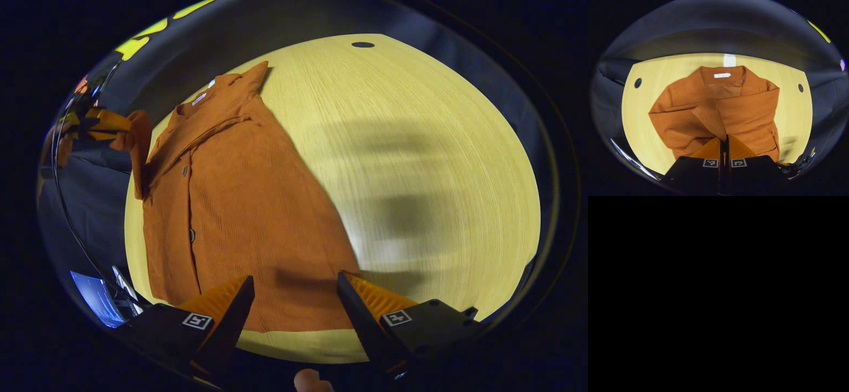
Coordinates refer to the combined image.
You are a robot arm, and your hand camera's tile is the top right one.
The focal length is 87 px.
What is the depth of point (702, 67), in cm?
28.6
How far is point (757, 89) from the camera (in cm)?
30.0
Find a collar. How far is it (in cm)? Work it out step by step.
Pixel: (722, 75)
Edge pixels: (699, 76), (745, 76)
Size in the image = 745 - 699 = 46 px
Physical size ≈ 16.1 cm
Depth = focal length · physical size / size in the image = 87 · 16.1 / 46 = 30.4 cm
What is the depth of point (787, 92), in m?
0.340
